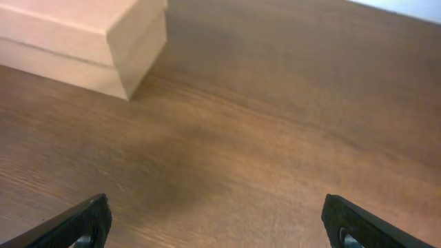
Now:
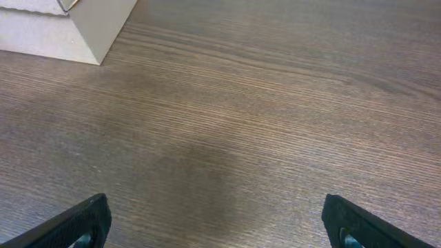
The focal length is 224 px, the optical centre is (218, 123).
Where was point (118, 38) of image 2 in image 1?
[145, 80]
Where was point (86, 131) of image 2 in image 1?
[114, 156]
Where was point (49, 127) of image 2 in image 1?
[84, 148]
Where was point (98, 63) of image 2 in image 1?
[128, 100]
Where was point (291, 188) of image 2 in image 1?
[271, 218]
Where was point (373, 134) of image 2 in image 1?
[340, 182]
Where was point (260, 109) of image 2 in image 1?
[253, 152]
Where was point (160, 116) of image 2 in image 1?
[173, 149]
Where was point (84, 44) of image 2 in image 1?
[120, 85]
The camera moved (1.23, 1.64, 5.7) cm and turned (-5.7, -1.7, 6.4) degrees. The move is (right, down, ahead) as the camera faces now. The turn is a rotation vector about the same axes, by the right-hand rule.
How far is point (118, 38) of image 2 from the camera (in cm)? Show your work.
In image 1: (145, 80)
Lens distortion: small
With the camera's turn undone = (145, 80) rotated by (5.7, 1.7, -6.4) degrees = (145, 65)
Disparity in x = 145 - 118 = 27 px
Pixels from centre = 145 - 218 = -73 px
Depth = (focal length * move right - pixels from centre * move ahead) / disparity = (224 * 1.23 - (-73) * 5.7) / 27 = (275.52 - (-416.1)) / 27 = 691.62 / 27 = 25.6 cm
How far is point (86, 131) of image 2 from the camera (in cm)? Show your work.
In image 1: (114, 156)
Lens distortion: small
With the camera's turn undone = (114, 156) rotated by (5.7, 1.7, -6.4) degrees = (126, 144)
Disparity in x = 126 - 86 = 40 px
Pixels from centre = 126 - 218 = -92 px
Depth = (focal length * move right - pixels from centre * move ahead) / disparity = (224 * 1.23 - (-92) * 5.7) / 40 = (275.52 - (-524.4)) / 40 = 799.92 / 40 = 20.0 cm
